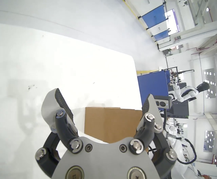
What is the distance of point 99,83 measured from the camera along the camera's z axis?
12.33 inches

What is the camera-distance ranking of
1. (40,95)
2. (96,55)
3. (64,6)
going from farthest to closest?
(64,6) → (96,55) → (40,95)

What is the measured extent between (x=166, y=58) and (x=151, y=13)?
402.6 centimetres

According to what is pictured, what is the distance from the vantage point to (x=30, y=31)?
16.6 centimetres

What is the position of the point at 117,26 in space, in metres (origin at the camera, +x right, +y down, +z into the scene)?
(0.270, -1.544, 1.867)

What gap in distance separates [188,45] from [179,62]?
1.206 metres

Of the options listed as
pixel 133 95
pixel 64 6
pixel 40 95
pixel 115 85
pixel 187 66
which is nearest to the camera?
pixel 40 95

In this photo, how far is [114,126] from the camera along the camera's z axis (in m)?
0.166

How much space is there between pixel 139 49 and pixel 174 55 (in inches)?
191.49

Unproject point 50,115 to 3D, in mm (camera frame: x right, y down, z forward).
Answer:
(-53, 22, 76)

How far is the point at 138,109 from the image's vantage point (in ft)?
1.909

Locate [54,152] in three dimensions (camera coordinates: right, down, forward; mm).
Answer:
(-48, 57, 72)

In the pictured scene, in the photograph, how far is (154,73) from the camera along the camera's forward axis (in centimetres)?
130.3

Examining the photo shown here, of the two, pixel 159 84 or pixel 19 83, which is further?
pixel 159 84

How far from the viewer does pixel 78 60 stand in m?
0.256

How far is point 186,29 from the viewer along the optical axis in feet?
14.741

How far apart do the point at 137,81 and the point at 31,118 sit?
606 millimetres

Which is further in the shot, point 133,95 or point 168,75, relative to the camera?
point 168,75

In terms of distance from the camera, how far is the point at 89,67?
0.286 m

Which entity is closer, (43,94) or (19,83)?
(19,83)

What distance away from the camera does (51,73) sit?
0.195m

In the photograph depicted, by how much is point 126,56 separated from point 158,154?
0.540m

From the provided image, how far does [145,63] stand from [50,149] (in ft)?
12.736
